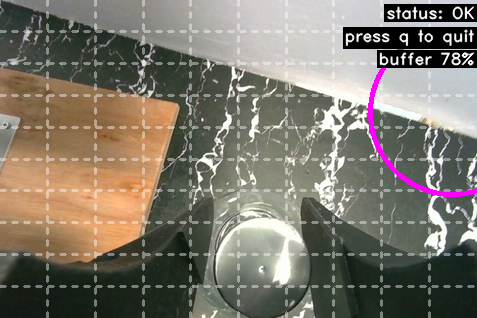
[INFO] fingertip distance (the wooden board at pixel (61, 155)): 29 cm
